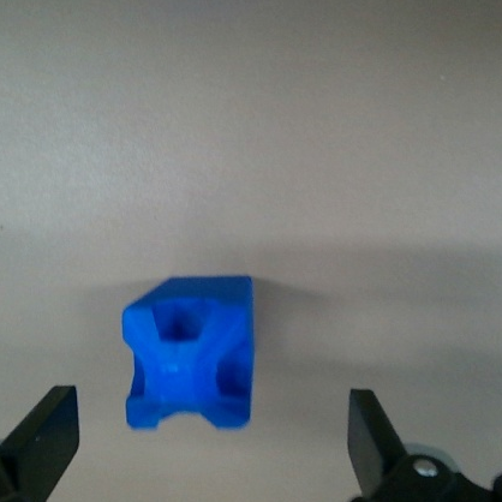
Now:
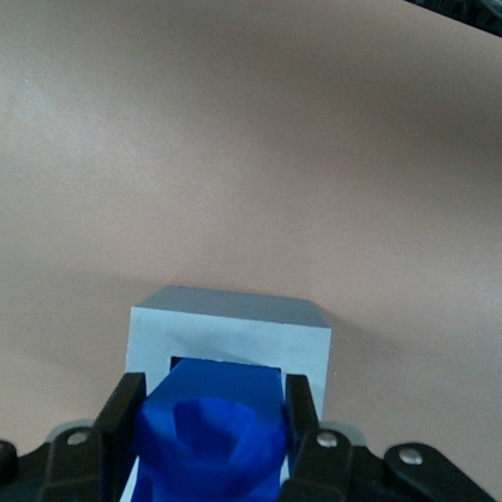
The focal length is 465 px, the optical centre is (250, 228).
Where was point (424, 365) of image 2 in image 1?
out of view
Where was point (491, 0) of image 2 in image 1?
out of view
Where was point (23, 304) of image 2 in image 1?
out of view
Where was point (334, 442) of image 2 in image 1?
on the gripper
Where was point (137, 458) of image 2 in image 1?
on the gripper
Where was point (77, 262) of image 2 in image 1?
out of view
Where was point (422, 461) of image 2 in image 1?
on the gripper
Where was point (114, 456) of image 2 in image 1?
on the gripper
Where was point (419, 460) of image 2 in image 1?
on the gripper
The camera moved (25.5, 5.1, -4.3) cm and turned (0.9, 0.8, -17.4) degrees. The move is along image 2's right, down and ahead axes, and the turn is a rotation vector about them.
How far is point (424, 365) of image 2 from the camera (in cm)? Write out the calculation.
In image 1: out of view, so can't triangulate
Depth ~ 28.4 cm
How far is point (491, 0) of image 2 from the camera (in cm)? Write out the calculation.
In image 1: out of view, so can't triangulate
Depth ~ 29.3 cm
